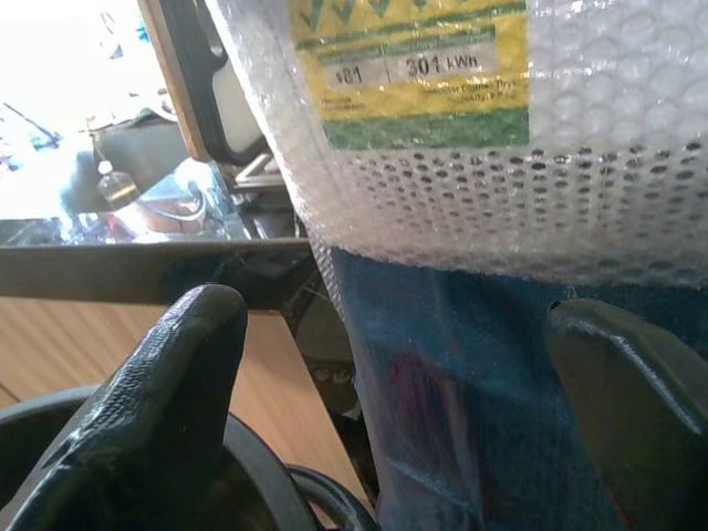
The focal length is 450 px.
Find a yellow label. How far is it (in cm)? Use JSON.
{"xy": [379, 60], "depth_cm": 14.8}
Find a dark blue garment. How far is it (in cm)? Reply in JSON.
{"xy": [478, 445], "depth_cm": 29.1}
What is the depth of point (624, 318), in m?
0.08
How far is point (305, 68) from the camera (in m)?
0.16
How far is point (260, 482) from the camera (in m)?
0.15
